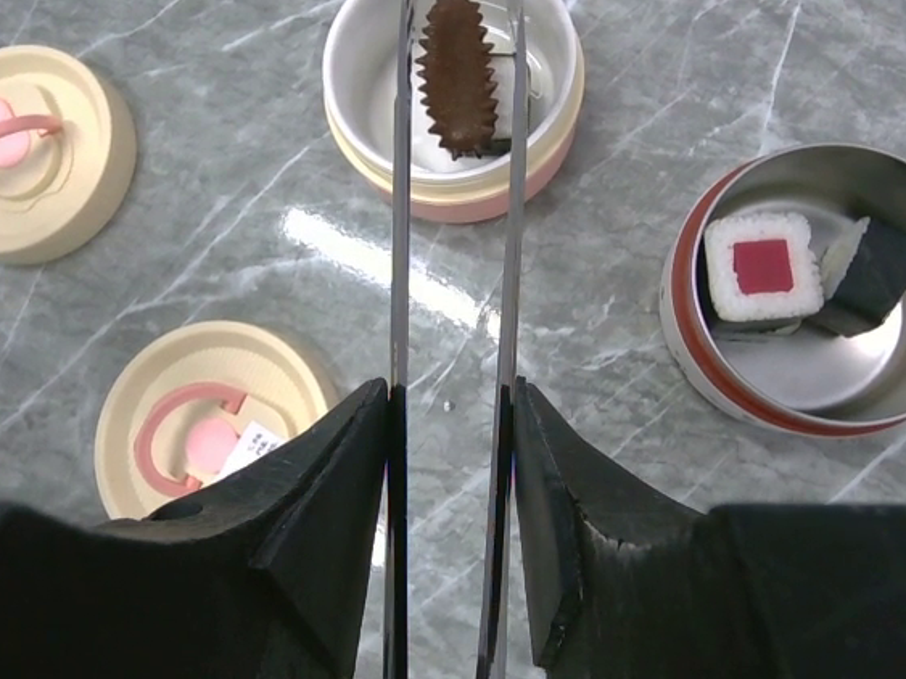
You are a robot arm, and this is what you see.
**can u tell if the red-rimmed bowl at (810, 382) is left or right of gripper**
From the hand's current position, the red-rimmed bowl at (810, 382) is to the right.

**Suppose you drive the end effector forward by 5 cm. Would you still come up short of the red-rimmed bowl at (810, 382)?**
yes

